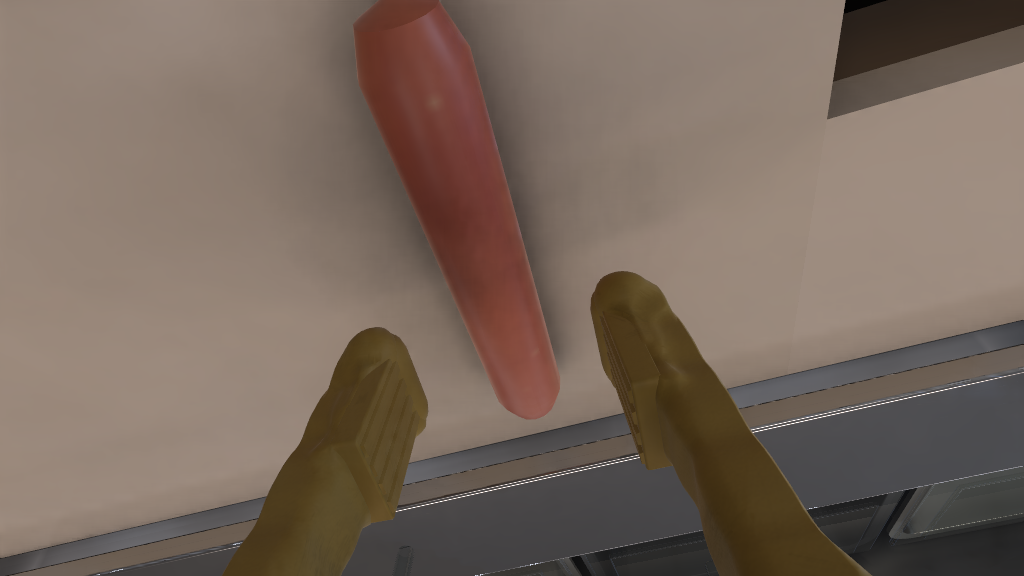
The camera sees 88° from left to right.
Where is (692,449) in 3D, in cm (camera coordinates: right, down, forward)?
(2.8, 2.5, 8.2)

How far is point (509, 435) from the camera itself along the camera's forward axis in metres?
0.25

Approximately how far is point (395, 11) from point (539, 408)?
0.13m

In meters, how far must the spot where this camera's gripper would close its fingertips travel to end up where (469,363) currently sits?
0.07

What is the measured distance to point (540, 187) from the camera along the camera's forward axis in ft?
0.50

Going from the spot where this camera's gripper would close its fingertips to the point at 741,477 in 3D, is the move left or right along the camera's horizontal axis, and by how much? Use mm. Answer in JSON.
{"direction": "right", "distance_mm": 33}

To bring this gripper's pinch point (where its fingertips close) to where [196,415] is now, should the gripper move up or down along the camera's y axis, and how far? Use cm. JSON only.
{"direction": "down", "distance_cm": 3.5}

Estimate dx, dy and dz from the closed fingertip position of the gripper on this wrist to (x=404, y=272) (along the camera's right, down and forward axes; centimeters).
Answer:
(-3.3, -2.2, 3.6)

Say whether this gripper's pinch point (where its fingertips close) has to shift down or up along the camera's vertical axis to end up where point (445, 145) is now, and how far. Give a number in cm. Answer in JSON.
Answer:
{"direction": "up", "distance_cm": 4.7}

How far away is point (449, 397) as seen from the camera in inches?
8.74

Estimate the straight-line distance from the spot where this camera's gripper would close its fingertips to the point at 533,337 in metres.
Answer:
0.03

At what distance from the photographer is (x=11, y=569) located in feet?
1.02

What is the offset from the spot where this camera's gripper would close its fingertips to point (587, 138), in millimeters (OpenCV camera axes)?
(22, -57, 8)

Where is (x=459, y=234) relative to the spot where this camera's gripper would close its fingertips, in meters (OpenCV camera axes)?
(-0.011, -0.030, -0.004)

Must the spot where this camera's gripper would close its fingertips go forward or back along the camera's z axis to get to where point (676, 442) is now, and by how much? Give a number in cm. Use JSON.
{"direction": "back", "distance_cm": 4.6}

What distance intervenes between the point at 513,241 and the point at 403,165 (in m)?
0.04

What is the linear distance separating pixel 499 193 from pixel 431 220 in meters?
0.02

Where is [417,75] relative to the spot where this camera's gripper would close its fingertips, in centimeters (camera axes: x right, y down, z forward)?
(-1.7, -5.8, -3.2)

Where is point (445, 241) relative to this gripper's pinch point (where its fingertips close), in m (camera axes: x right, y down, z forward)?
(-0.015, -0.028, -0.001)

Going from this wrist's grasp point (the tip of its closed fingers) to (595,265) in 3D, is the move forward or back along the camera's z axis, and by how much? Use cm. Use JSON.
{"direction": "forward", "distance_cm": 4.2}
